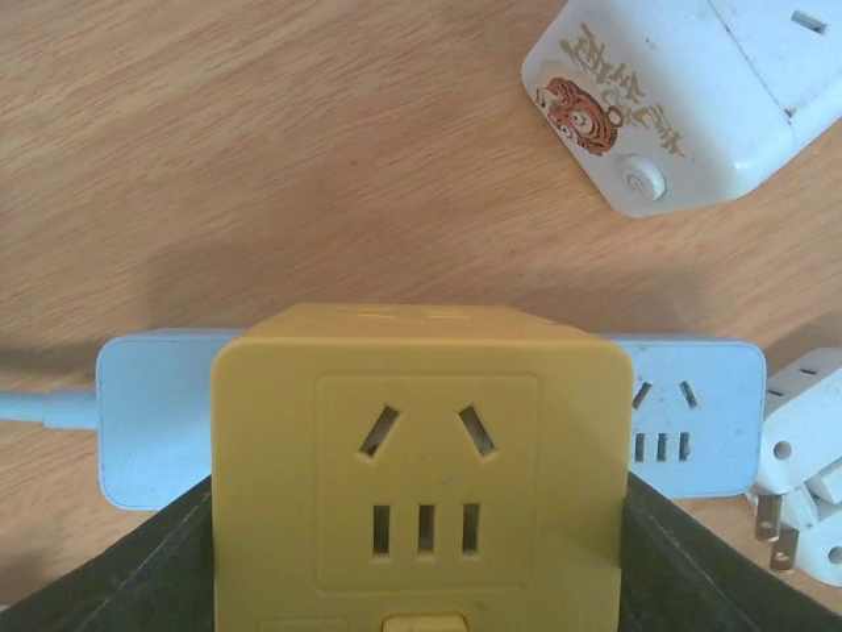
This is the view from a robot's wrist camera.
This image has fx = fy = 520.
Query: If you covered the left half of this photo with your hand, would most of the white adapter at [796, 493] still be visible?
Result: Yes
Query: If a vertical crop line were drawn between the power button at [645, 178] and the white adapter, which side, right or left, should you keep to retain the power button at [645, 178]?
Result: Left
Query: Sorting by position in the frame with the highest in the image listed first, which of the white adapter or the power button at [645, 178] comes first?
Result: The power button
